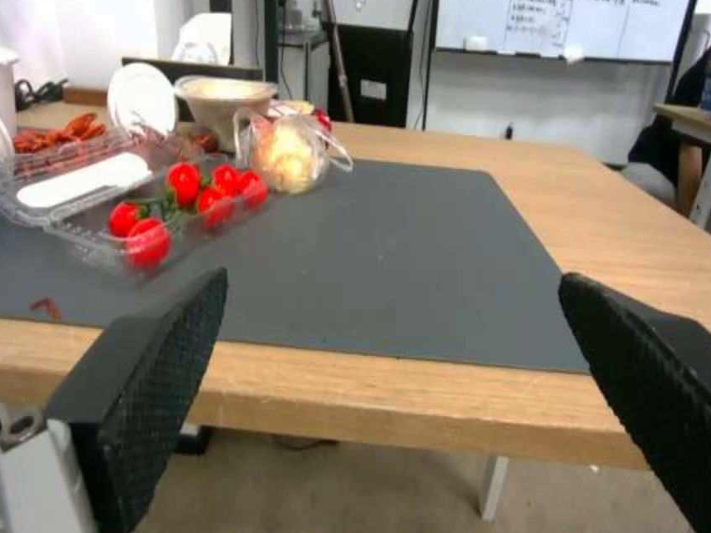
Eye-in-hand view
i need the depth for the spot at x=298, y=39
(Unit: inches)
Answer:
70.5 inches
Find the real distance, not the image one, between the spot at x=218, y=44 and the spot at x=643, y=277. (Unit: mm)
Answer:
685 millimetres
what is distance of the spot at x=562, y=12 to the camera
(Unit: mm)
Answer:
2326 millimetres
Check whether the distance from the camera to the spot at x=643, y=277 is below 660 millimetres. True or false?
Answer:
true
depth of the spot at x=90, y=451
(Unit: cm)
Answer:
6.4 centimetres
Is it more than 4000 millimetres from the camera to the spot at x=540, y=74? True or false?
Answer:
false
